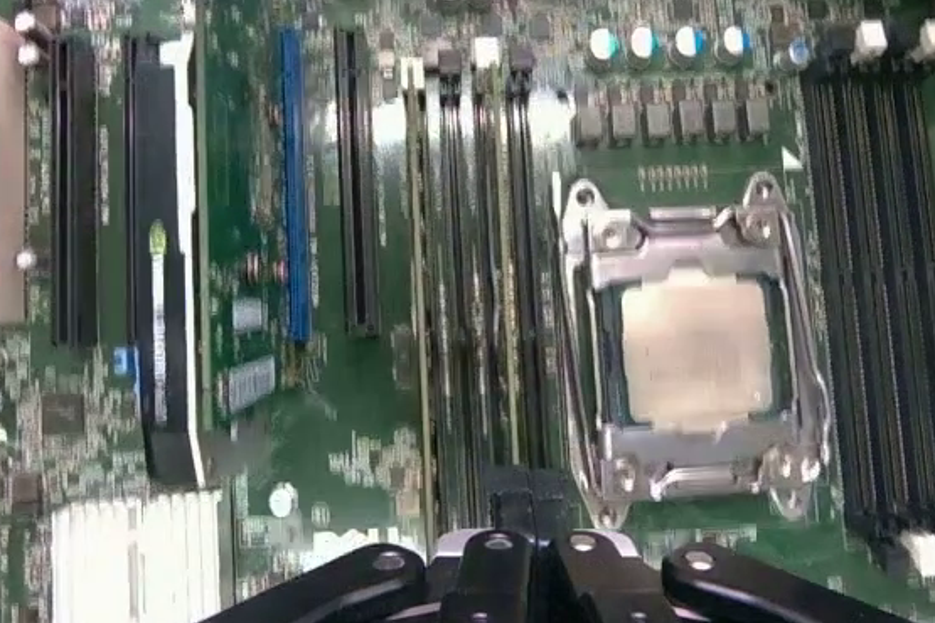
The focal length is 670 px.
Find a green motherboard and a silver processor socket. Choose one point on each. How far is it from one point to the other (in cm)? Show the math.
Green motherboard: pixel (287, 504), depth ≈ 18.8 cm
Silver processor socket: pixel (693, 352), depth ≈ 19.3 cm
Difference across the image ≈ 12.4 cm
Depth difference = 19.3 - 18.8 = 0.5 cm
Total distance = √(difference across the image² + depth difference²) = √(12.4² + 0.5²) = 12.4 cm
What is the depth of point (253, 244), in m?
0.154
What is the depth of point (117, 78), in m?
0.198
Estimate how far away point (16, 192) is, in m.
0.187
